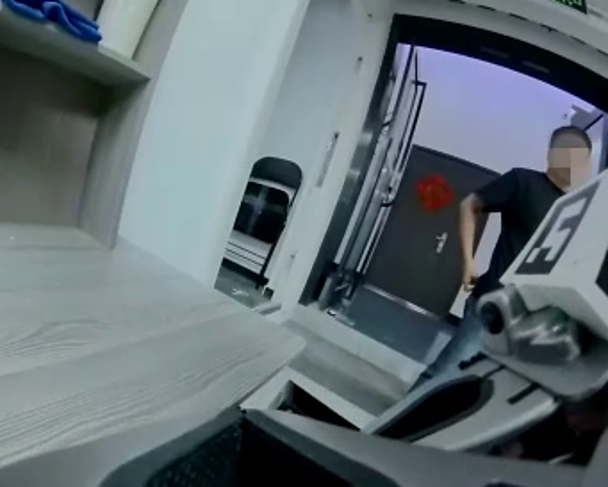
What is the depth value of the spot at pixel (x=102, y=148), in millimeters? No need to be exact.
358 millimetres.
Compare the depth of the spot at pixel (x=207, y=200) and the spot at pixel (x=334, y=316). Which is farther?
The spot at pixel (x=334, y=316).
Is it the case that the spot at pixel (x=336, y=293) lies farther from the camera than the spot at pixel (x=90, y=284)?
Yes.
